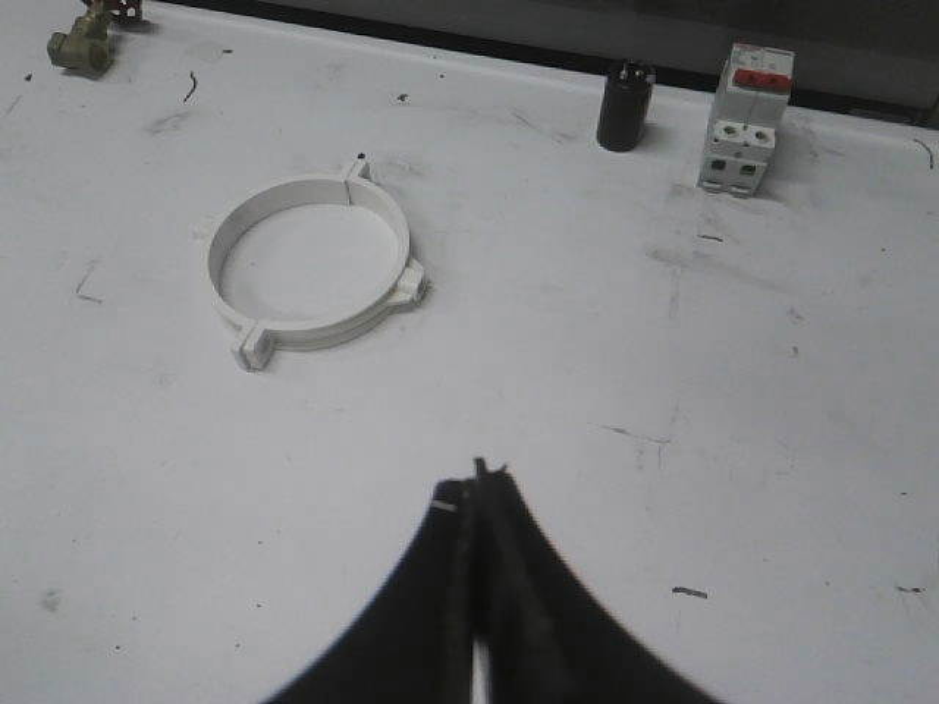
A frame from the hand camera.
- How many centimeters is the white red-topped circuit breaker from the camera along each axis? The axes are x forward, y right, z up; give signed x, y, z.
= (41.8, 16.5, 13.6)
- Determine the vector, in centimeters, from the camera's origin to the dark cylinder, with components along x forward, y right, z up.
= (44.6, 10.2, 15.7)
